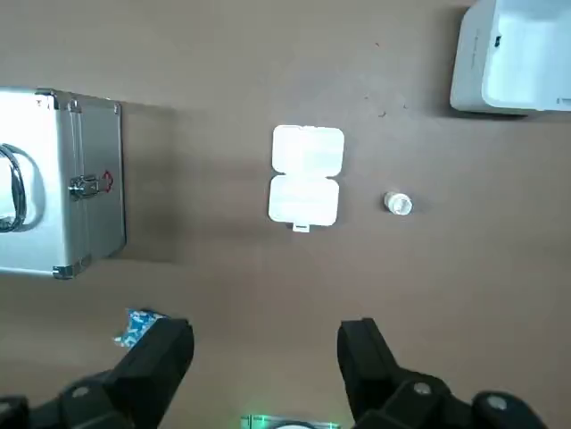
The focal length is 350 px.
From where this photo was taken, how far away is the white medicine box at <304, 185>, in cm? 56 cm.
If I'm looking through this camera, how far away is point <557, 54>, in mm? 484 mm.
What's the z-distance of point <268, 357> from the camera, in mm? 651 mm.
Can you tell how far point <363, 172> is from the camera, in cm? 56 cm.
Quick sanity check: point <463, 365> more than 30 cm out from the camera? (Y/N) Y.
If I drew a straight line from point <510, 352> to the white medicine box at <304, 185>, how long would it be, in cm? 48 cm.
